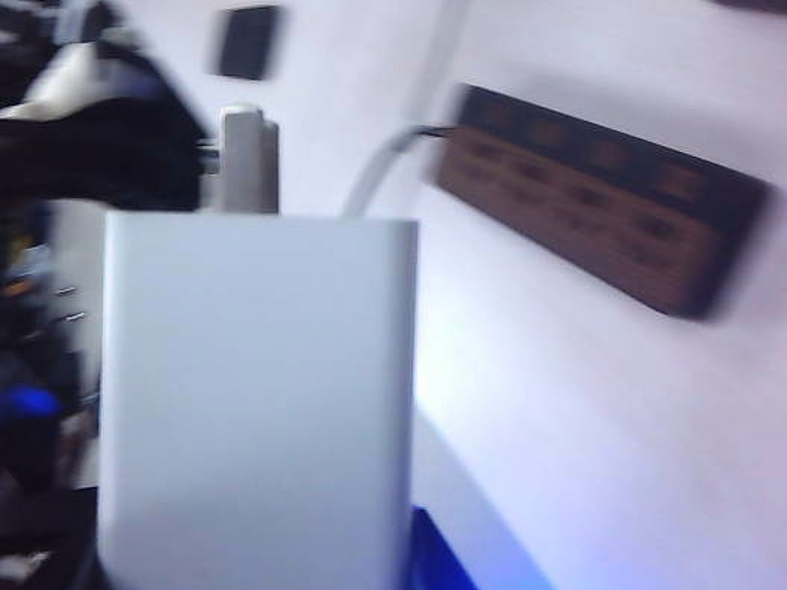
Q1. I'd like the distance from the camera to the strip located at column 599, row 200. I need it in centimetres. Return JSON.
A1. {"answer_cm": 34.6}

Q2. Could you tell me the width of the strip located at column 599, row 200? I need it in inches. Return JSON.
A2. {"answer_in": 2.7}

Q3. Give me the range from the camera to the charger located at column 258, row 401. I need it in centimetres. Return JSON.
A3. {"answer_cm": 9.5}

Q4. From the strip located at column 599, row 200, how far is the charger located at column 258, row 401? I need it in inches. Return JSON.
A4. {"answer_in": 11.7}

